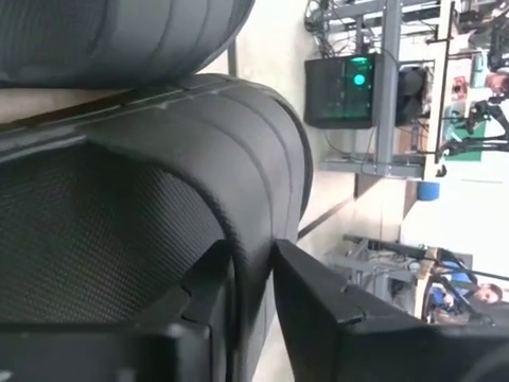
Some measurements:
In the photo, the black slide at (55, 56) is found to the left of the gripper.
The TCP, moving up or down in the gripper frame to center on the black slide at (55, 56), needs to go 5.8cm up.
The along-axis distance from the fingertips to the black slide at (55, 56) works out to 2.7cm.
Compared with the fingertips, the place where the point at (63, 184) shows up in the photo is higher.
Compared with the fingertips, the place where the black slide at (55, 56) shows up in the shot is higher.
